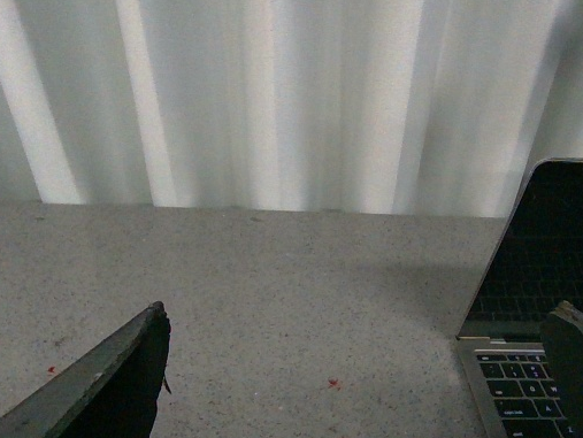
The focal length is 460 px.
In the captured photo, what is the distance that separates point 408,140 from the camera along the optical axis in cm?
57.0

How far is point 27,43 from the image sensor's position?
0.536 metres

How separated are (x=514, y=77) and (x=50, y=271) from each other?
0.581m

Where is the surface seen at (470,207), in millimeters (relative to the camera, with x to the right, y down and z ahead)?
(257, -17, 644)

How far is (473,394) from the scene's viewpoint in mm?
374

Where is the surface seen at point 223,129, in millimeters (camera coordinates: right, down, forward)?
(-88, -117, 607)

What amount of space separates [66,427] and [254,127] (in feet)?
1.752

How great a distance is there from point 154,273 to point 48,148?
0.236m

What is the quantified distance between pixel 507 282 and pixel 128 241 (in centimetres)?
42.9

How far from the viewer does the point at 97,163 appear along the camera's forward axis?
0.641 metres

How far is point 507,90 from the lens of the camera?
1.788 feet

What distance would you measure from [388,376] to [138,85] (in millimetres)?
430

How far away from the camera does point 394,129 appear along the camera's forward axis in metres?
0.563

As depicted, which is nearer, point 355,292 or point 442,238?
point 355,292

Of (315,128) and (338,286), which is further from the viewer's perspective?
(315,128)

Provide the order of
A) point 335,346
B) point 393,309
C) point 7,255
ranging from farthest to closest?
point 7,255 > point 393,309 > point 335,346

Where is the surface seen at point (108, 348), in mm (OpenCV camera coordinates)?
(-32, 23, 81)

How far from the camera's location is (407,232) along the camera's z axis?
0.597 meters

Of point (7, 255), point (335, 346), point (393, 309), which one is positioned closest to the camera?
point (335, 346)

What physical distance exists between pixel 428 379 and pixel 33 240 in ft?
1.579

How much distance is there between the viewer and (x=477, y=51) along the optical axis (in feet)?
1.765

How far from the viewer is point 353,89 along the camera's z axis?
22.06 inches

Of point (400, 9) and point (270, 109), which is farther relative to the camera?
point (270, 109)
